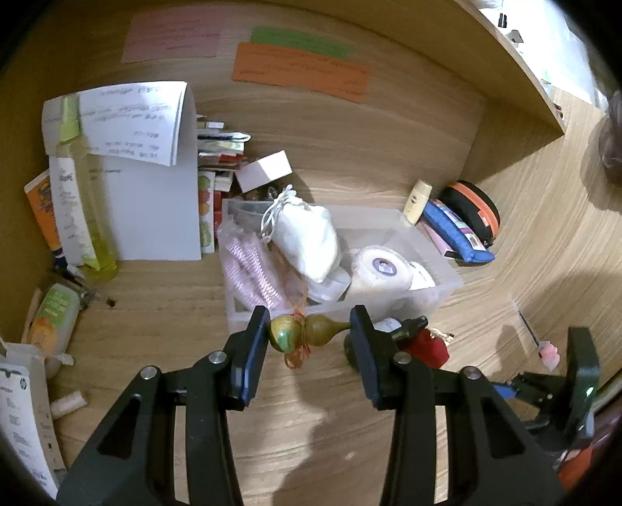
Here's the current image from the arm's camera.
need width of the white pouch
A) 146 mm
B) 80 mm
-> B
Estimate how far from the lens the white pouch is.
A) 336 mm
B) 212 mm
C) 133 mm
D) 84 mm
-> B
